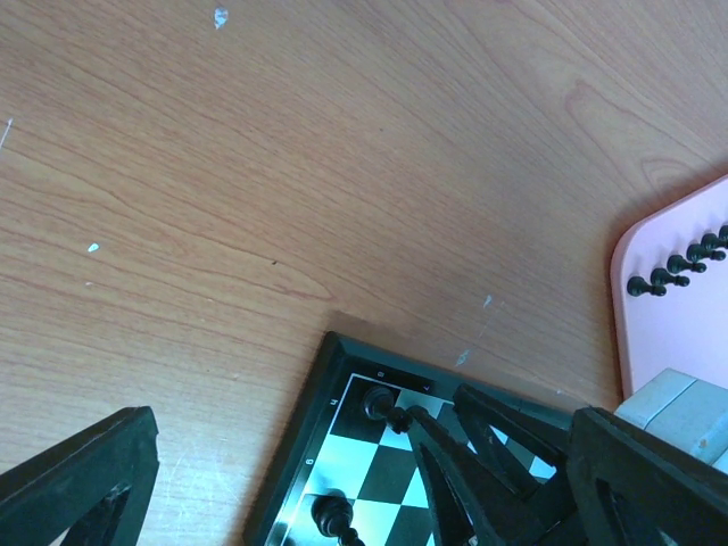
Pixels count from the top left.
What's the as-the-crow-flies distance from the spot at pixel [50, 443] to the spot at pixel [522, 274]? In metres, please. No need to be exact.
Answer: Estimated: 0.26 metres.
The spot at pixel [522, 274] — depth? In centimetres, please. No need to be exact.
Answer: Roughly 29 centimetres.
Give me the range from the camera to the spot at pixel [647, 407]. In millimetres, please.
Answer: It's 135 millimetres away.
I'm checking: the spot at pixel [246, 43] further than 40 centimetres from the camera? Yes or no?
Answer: no
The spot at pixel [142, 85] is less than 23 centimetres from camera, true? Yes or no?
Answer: yes
